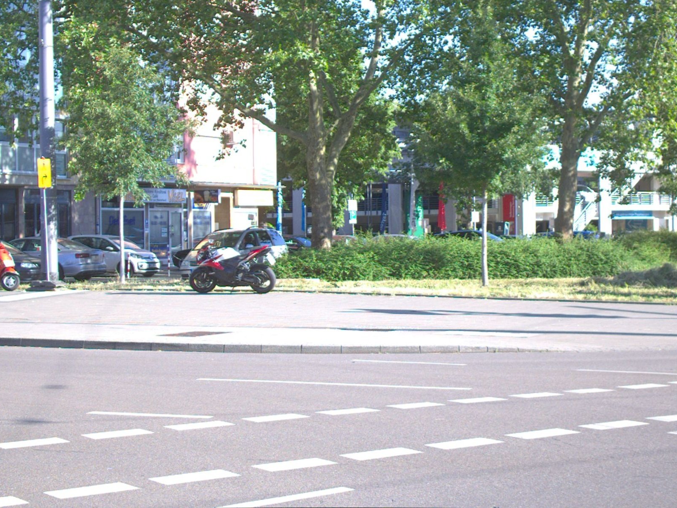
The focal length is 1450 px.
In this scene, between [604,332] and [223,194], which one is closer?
[604,332]

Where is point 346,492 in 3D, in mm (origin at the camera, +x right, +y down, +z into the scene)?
(44, 1354, 8309)

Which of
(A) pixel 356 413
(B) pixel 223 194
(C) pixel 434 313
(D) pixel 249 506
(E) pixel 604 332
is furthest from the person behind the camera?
(B) pixel 223 194

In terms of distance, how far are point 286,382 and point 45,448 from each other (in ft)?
14.3

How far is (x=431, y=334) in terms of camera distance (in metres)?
20.5

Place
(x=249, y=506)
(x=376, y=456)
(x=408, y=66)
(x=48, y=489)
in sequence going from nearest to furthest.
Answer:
1. (x=249, y=506)
2. (x=48, y=489)
3. (x=376, y=456)
4. (x=408, y=66)

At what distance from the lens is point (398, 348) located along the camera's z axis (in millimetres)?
18572

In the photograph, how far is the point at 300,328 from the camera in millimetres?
21562

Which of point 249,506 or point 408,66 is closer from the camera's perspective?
point 249,506

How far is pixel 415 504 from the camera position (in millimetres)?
7915

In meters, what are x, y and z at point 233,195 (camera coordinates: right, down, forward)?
(-4.85, -2.69, 67.01)

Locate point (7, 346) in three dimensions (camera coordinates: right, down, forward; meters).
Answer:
(-4.39, 1.22, 19.22)

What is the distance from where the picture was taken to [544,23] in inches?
1837

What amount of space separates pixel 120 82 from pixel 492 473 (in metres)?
27.6

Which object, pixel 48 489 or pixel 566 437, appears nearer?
pixel 48 489

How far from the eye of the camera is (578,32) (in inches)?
1805

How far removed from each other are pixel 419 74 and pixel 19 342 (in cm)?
2508

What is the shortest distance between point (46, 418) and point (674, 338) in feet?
37.0

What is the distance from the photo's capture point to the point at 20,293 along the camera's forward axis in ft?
101

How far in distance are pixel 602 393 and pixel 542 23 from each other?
3588 centimetres

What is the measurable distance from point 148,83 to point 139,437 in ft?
82.6

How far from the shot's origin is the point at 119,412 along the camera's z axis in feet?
38.0

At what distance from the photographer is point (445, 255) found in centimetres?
4258
